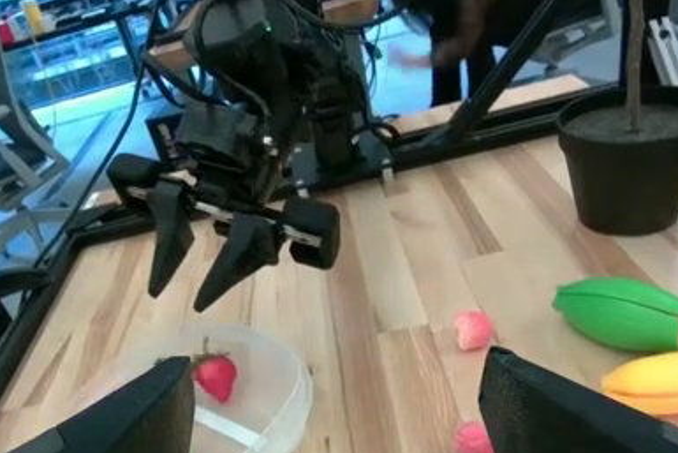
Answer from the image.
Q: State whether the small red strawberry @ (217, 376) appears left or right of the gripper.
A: Left.
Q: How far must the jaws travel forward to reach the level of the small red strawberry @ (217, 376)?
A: 29.3 centimetres.
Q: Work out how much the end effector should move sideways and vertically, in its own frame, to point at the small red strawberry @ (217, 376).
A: 6.0 centimetres to the left / 16.5 centimetres down.
